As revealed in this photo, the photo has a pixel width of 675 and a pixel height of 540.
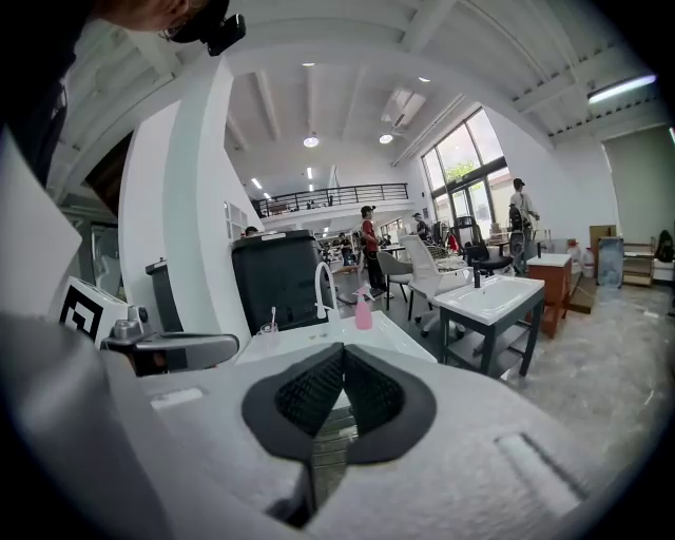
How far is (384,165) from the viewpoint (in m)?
6.102

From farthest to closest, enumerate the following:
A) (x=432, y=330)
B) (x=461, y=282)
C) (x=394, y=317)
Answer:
(x=394, y=317), (x=432, y=330), (x=461, y=282)

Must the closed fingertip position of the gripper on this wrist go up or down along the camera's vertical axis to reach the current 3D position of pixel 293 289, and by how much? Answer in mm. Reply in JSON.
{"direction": "down", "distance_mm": 89}

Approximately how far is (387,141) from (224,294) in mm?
6932

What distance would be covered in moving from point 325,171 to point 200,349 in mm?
7051

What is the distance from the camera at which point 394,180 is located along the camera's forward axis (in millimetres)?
6226

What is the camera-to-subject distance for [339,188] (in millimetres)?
6086

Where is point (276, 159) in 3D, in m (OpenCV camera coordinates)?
(-2.475, -4.099, 5.269)

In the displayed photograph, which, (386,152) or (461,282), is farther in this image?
(386,152)

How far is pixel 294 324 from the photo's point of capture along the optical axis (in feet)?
2.999

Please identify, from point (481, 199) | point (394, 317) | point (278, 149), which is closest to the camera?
point (394, 317)

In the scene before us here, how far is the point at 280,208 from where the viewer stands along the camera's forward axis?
587.0 cm

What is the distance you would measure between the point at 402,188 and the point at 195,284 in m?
7.472

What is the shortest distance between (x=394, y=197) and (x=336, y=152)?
10.085 ft

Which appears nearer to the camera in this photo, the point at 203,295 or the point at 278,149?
the point at 203,295

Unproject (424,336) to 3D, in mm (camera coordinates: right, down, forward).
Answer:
(746, 638, 1257)

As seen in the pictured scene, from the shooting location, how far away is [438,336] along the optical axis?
1199 mm

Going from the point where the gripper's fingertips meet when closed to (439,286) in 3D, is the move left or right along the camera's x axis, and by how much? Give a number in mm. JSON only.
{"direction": "right", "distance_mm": 742}

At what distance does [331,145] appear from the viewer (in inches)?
219.47

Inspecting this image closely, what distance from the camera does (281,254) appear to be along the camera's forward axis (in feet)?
2.920

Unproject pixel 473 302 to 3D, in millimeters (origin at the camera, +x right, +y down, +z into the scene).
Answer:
(738, 205, 730)

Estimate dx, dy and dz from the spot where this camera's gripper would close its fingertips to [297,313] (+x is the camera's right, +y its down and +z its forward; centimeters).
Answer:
(-25.2, 23.9, 81.8)

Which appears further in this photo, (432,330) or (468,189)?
(468,189)

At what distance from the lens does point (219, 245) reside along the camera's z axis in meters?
0.655

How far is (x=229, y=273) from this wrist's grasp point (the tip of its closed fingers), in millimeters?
816

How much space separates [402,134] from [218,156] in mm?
6823

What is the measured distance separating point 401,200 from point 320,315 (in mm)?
7009
